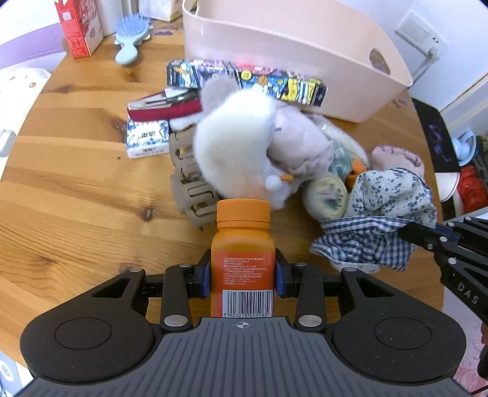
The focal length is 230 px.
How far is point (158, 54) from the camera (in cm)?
28.1
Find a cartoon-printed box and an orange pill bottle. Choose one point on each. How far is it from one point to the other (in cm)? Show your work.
Cartoon-printed box: pixel (280, 84), depth ≈ 20.1 cm
Orange pill bottle: pixel (243, 244), depth ≈ 11.5 cm
Offset in the image plane ≈ 14.1 cm
Depth offset = 20.1 - 11.5 = 8.6 cm
Total distance = √(offset in the image plane² + depth offset²) = √(14.1² + 8.6²) = 16.5 cm
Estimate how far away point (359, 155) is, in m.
0.27
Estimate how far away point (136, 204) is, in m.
0.22
